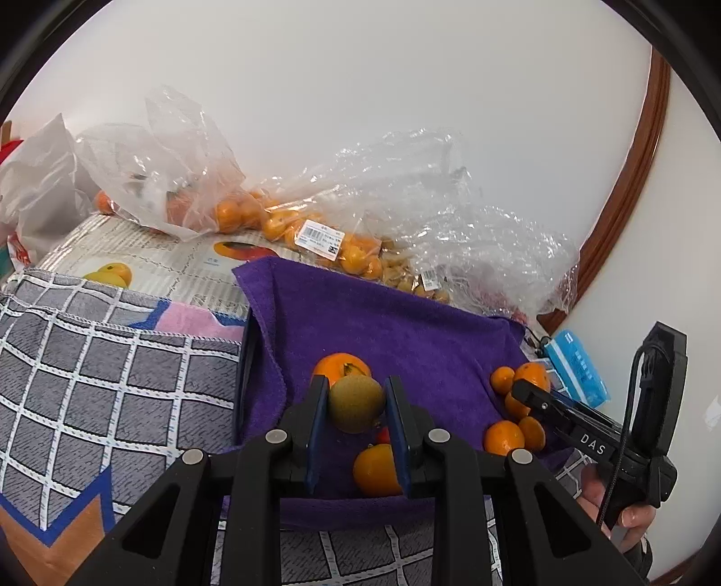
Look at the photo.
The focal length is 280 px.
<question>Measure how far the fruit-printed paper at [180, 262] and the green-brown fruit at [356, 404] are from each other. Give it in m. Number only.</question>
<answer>0.234</answer>
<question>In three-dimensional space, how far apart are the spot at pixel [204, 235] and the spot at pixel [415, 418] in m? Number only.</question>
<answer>0.307</answer>
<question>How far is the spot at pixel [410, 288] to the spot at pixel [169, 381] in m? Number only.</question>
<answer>0.291</answer>
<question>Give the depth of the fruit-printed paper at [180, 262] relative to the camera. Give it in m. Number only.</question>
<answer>0.234</answer>
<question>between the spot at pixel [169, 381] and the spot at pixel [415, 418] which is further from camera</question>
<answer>spot at pixel [169, 381]</answer>
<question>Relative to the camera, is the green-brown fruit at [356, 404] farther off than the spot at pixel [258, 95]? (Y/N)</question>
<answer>N</answer>
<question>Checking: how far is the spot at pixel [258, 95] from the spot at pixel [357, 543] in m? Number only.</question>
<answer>0.476</answer>
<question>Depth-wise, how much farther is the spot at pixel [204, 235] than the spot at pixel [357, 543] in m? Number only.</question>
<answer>0.164</answer>
